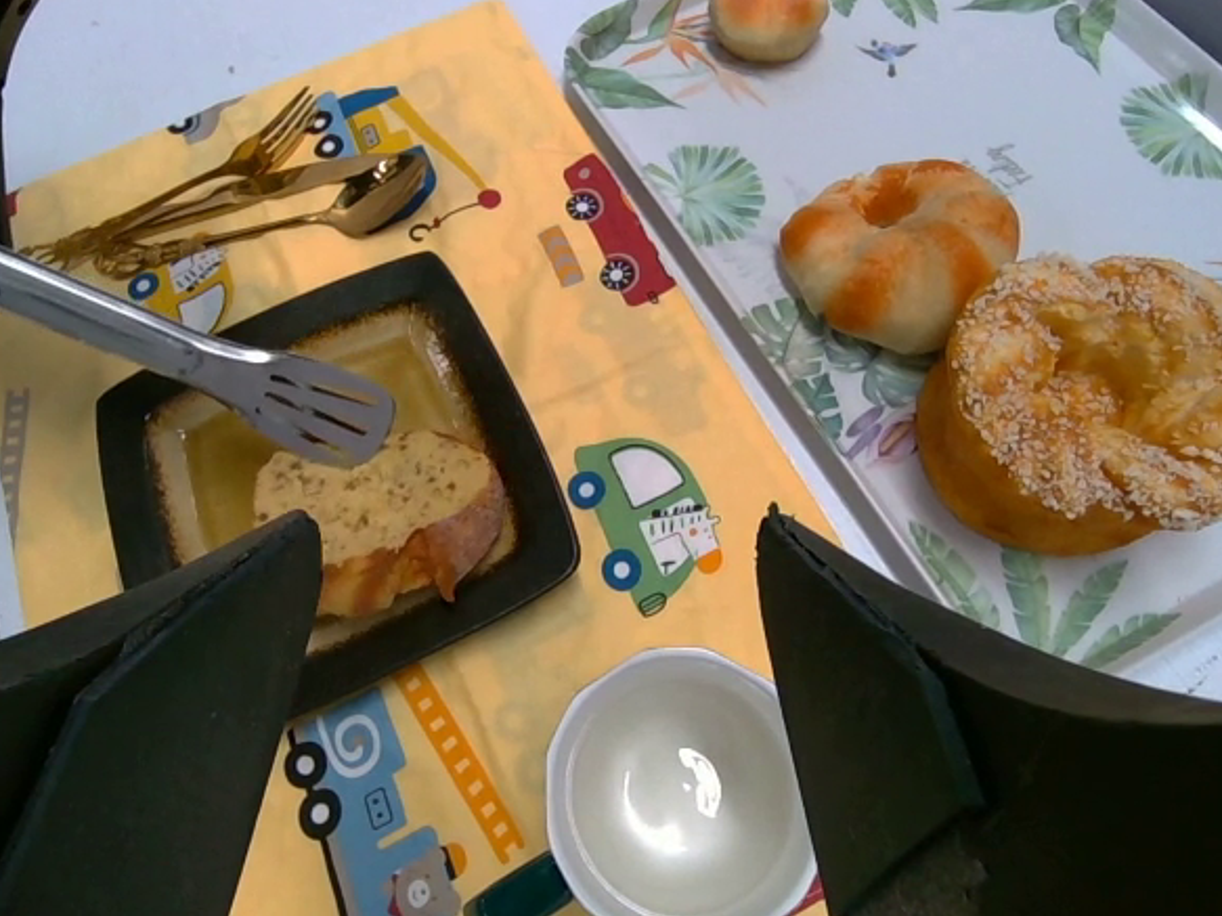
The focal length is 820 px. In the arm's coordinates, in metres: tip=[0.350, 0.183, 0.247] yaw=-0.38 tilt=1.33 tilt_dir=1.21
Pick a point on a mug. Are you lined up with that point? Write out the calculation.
Mug: at (724, 854)
Spot straight below the gripper: (590, 707)
Error right in the image ~ 0.044 m
Error up in the image ~ -0.056 m
Image right, in the arm's axes = (cos(yaw), sin(yaw)) = (cos(-0.38), sin(-0.38)) = (0.929, -0.371)
Image up, in the arm's axes = (-sin(yaw), cos(yaw)) = (0.371, 0.929)
Move = error right * image right + error up * image up = 0.044 * (0.929, -0.371) + (-0.056) * (0.371, 0.929) = (0.020, -0.068) m
Target = tip + move = (0.350, 0.183) + (0.020, -0.068) = (0.370, 0.115) m
Distance to move = sqrt(0.020**2 + (-0.068)**2) = 0.071 m
Lined up (within 0.02 m)? 0.071 >= 0.02, so no
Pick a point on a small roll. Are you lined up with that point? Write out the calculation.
Small roll: at (770, 5)
Spot straight below the gripper: (590, 707)
Error right in the image ~ 0.104 m
Error up in the image ~ 0.371 m
Image right, in the arm's axes = (cos(yaw), sin(yaw)) = (cos(-0.38), sin(-0.38)) = (0.929, -0.371)
Image up, in the arm's axes = (-sin(yaw), cos(yaw)) = (0.371, 0.929)
Move = error right * image right + error up * image up = 0.104 * (0.929, -0.371) + 0.371 * (0.371, 0.929) = (0.234, 0.306) m
Target = tip + move = (0.350, 0.183) + (0.234, 0.306) = (0.584, 0.489) m
Distance to move = sqrt(0.234**2 + 0.306**2) = 0.385 m
Lined up (within 0.02 m)? 0.385 >= 0.02, so no
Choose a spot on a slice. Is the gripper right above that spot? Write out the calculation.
Slice: at (411, 518)
Spot straight below the gripper: (590, 707)
Error right in the image ~ -0.076 m
Error up in the image ~ 0.073 m
Image right, in the arm's axes = (cos(yaw), sin(yaw)) = (cos(-0.38), sin(-0.38)) = (0.929, -0.371)
Image up, in the arm's axes = (-sin(yaw), cos(yaw)) = (0.371, 0.929)
Move = error right * image right + error up * image up = -0.076 * (0.929, -0.371) + 0.073 * (0.371, 0.929) = (-0.044, 0.096) m
Target = tip + move = (0.350, 0.183) + (-0.044, 0.096) = (0.306, 0.279) m
Distance to move = sqrt((-0.044)**2 + 0.096**2) = 0.106 m
Lined up (within 0.02 m)? 0.106 >= 0.02, so no
